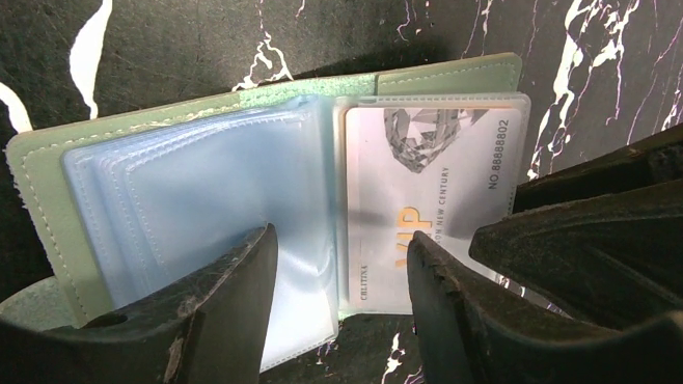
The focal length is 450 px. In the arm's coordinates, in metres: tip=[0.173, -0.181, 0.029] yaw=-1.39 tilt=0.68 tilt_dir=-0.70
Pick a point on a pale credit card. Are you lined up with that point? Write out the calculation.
Pale credit card: at (434, 158)
Going straight down, the gripper lands at: (317, 218)
Offset right in the image: about 0.032 m
Offset up in the image: about 0.025 m
Image right, in the arm's axes = (cos(yaw), sin(yaw)) = (cos(-1.39), sin(-1.39)) = (0.180, -0.984)
Image up, in the arm's axes = (-sin(yaw), cos(yaw)) = (0.984, 0.180)
Move = offset right * image right + offset up * image up = 0.032 * (0.180, -0.984) + 0.025 * (0.984, 0.180) = (0.030, -0.027) m
Goal = tip + move = (0.173, -0.181) + (0.030, -0.027) = (0.203, -0.208) m
Distance to move = sqrt(0.030^2 + (-0.027)^2) = 0.040 m
Lined up (within 0.02 m)? 0.040 >= 0.02, so no
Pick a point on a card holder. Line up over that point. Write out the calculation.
Card holder: at (176, 185)
Going straight down, the gripper lands at: (317, 218)
Offset right in the image: about -0.044 m
Offset up in the image: about 0.024 m
Image right, in the arm's axes = (cos(yaw), sin(yaw)) = (cos(-1.39), sin(-1.39)) = (0.180, -0.984)
Image up, in the arm's axes = (-sin(yaw), cos(yaw)) = (0.984, 0.180)
Move = offset right * image right + offset up * image up = -0.044 * (0.180, -0.984) + 0.024 * (0.984, 0.180) = (0.016, 0.048) m
Goal = tip + move = (0.173, -0.181) + (0.016, 0.048) = (0.189, -0.133) m
Distance to move = sqrt(0.016^2 + 0.048^2) = 0.051 m
Lined up already (within 0.02 m)? 0.051 >= 0.02, so no
